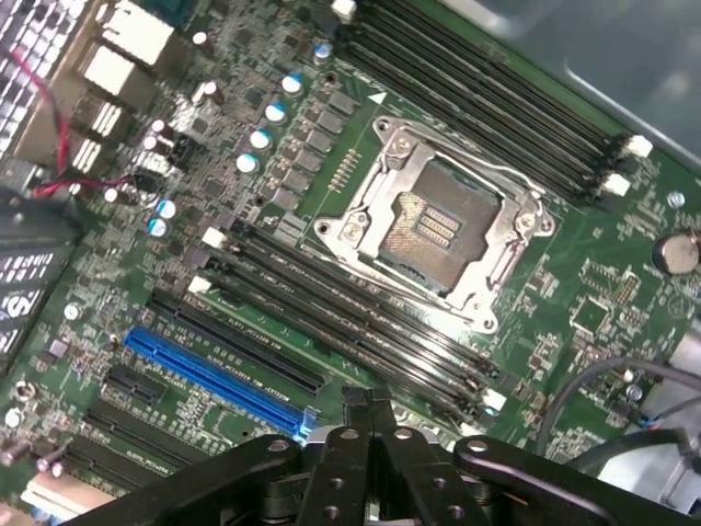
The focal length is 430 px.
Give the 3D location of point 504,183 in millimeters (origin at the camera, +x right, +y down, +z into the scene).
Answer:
(76, -42, 211)

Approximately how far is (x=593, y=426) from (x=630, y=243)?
0.320 ft

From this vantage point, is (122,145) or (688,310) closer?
(122,145)

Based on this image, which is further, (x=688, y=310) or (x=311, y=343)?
(x=688, y=310)

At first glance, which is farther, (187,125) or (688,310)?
(688,310)

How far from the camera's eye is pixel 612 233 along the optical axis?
0.218m

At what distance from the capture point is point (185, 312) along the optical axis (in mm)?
197

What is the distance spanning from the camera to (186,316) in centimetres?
19.8

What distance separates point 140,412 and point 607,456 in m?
0.225

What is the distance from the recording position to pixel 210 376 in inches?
7.87

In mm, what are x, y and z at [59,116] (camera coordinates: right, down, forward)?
(-118, -62, 174)

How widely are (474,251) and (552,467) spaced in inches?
5.12

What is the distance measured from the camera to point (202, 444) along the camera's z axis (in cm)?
21.2

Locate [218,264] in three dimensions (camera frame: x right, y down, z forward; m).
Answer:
(-0.058, -0.002, 0.191)

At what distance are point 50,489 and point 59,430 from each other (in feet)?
0.084

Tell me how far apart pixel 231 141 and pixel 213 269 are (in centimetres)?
6.0

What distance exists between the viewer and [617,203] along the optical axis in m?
0.199

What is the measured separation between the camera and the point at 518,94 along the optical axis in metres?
0.207

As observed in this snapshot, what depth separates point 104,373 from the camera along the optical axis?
206mm

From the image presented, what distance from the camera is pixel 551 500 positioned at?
0.084 metres

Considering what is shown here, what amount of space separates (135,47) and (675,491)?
341mm
